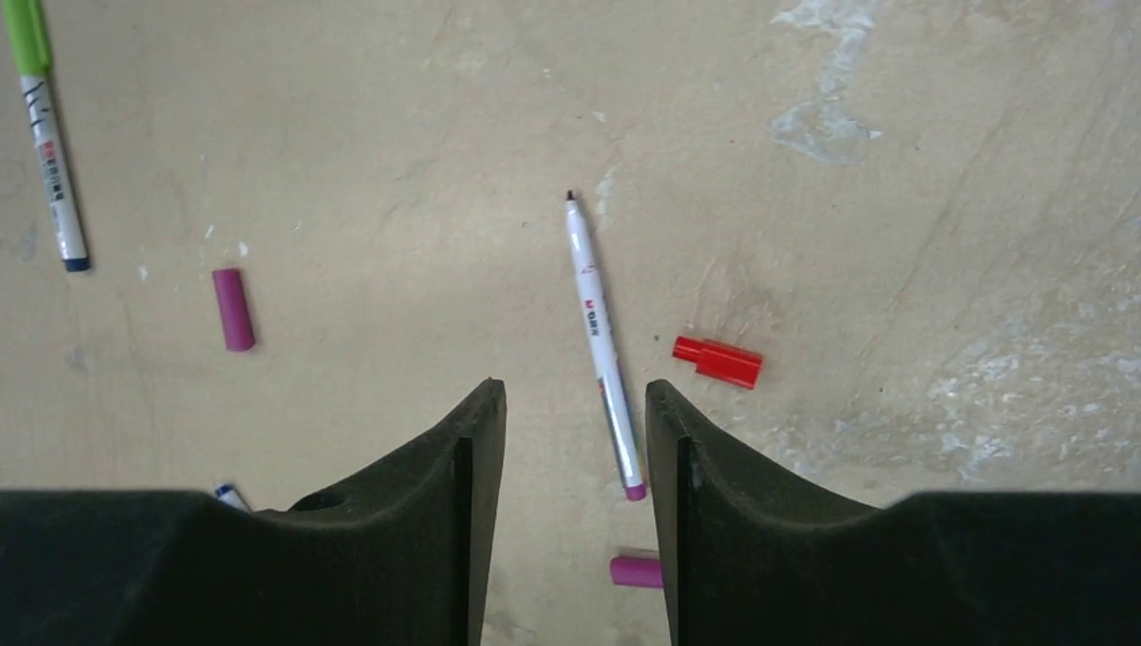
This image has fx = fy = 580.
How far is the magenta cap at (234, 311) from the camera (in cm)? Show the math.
Actual size ≈ 4.2 cm
Edge pixels: (225, 268), (243, 351)
Apparent size = √((243 − 225)² + (351 − 268)²) = 85 px
Depth = focal length × actual size / apparent size = 580 × 4.2 / 85 = 28.7 cm
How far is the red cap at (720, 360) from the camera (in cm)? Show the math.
Actual size ≈ 3.4 cm
Edge pixels: (673, 346), (759, 373)
Apparent size = √((759 − 673)² + (373 − 346)²) = 90 px
Depth = focal length × actual size / apparent size = 580 × 3.4 / 90 = 21.9 cm
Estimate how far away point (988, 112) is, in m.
0.192
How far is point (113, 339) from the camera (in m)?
0.328
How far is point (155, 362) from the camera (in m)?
0.323
